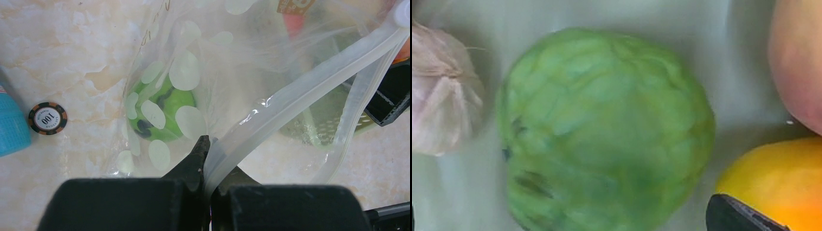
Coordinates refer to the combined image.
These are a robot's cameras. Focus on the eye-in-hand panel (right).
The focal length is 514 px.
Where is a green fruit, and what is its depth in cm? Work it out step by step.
Position in the image: (604, 136)
Endpoints: (502, 143), (713, 143)
Apparent size = 713 - 502 = 211 px
True size: about 7.1 cm
Distance = focal length * true size / apparent size = 514 * 7.1 / 211 = 17.3 cm
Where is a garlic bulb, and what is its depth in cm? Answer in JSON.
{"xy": [421, 89], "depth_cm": 17.9}
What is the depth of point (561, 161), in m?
0.162
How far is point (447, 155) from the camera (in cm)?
22.4
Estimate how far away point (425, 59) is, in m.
0.181
